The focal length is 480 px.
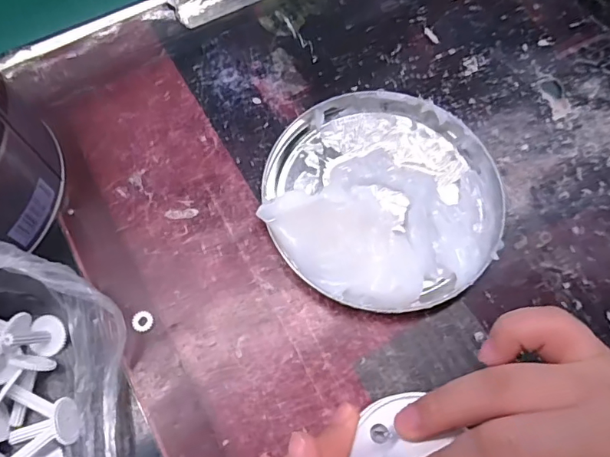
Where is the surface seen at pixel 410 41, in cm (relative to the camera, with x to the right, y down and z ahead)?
(6.9, -12.2, 32.0)

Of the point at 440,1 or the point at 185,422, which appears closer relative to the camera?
the point at 185,422

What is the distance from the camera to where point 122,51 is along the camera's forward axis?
1.006 feet

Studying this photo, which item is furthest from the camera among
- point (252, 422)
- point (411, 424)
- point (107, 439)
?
point (252, 422)

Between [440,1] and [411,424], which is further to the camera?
[440,1]

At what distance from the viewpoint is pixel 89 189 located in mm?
270

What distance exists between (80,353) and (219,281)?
0.248 ft

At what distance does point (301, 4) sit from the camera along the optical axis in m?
0.327

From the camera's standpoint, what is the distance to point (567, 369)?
17.2 centimetres

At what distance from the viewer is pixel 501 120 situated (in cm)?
30.2

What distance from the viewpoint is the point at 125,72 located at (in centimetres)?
30.1

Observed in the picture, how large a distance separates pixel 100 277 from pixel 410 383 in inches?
6.65

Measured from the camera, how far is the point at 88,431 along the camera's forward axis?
219 mm

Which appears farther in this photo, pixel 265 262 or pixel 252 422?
pixel 265 262

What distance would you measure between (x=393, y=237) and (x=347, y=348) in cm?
6.2

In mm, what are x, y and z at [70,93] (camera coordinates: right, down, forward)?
(-146, -84, 292)

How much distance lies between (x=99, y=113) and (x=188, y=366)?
163mm

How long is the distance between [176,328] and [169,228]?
0.056m

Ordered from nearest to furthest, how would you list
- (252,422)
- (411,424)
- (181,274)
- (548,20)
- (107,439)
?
1. (411,424)
2. (107,439)
3. (252,422)
4. (181,274)
5. (548,20)

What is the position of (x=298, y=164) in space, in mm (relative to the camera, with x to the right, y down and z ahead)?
(-4, -38, 283)

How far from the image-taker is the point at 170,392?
23.4 cm

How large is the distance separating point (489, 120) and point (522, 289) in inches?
4.13

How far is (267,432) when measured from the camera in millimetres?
231
